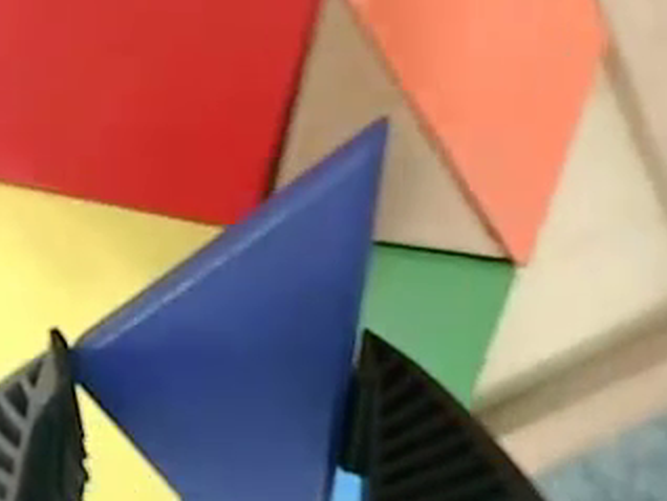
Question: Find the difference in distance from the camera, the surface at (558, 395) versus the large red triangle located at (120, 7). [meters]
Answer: 0.036 m

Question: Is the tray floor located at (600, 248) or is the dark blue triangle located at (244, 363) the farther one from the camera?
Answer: The tray floor

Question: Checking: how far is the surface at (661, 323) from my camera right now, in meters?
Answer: 0.143 m

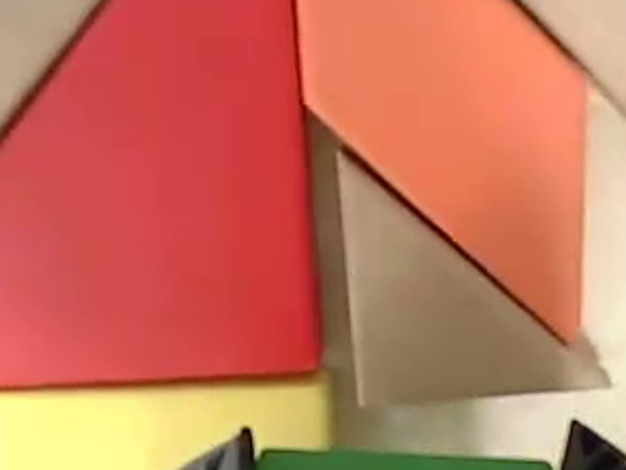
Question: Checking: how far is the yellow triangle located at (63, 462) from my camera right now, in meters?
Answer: 0.126 m

